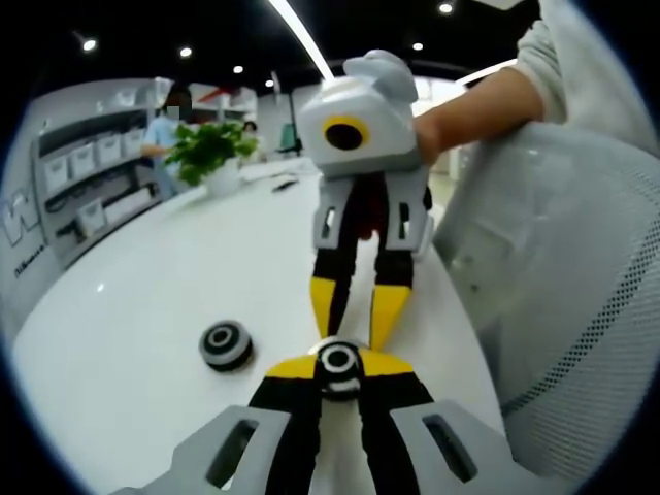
Q1. Hey, which is nearer the camera, the spot at (488, 407) or the spot at (496, 270)?
A1. the spot at (488, 407)

Q2. What's the distance to the spot at (471, 179) from the camera position? [inches]
A2. Looks like 9.1 inches.

Q3. The wheel at (338, 364) closer than 3 inches to the lens?
A3. No

